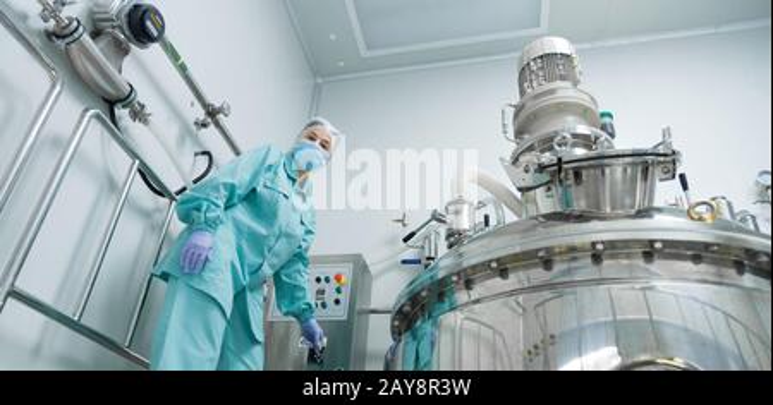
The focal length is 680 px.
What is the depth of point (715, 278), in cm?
169.0
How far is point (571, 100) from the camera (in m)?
2.563
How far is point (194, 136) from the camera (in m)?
3.334
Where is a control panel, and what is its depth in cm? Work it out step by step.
Location: (327, 292)
Endpoints: (270, 320), (351, 273)
Span in the image = √((351 - 270)² + (320 - 273)²) = 94 px
Physical span ≈ 47.7 cm
Depth = focal length · physical span / span in the image = 680 · 47.7 / 94 = 345.1 cm
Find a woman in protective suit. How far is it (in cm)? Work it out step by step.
Location: (241, 258)
Endpoints: (188, 369), (315, 119)
Span in the image = √((315 - 188)² + (369 - 119)²) = 280 px
Physical span ≈ 111.7 cm
Depth = focal length · physical span / span in the image = 680 · 111.7 / 280 = 271.3 cm
